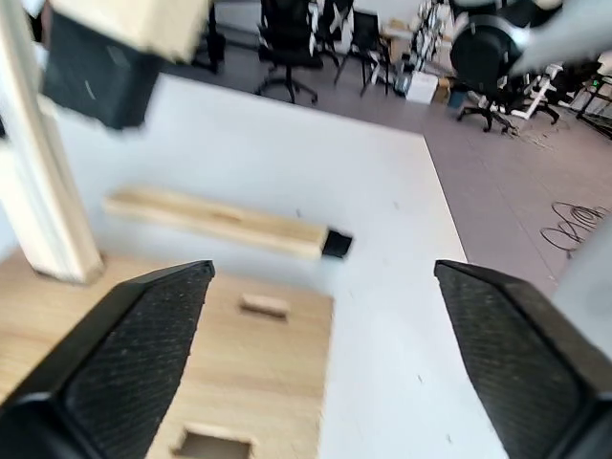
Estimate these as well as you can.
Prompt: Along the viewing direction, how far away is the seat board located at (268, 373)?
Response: It's 17.7 centimeters away.

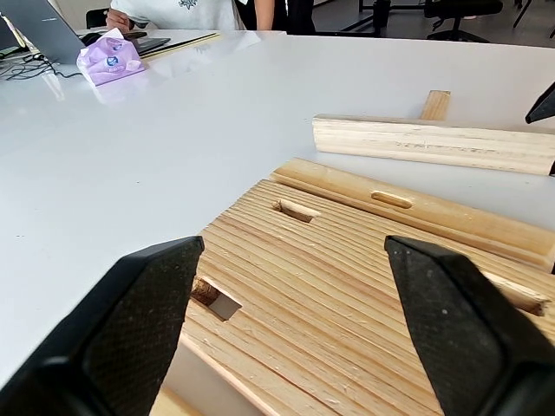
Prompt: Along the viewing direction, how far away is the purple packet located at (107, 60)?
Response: It's 56.6 centimeters away.

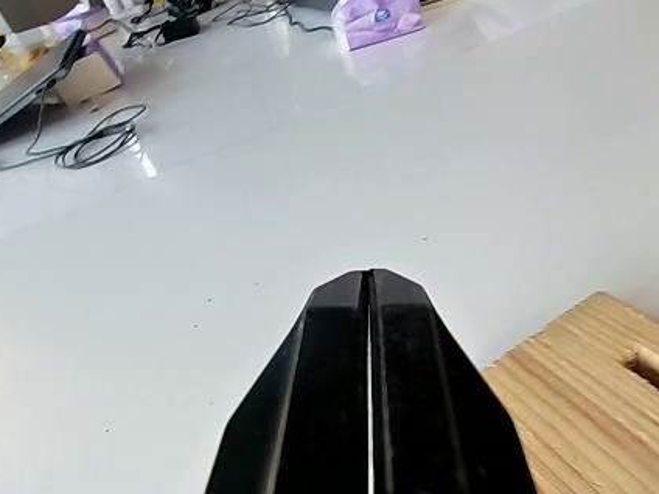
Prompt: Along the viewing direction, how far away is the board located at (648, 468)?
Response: It's 15.3 centimeters away.

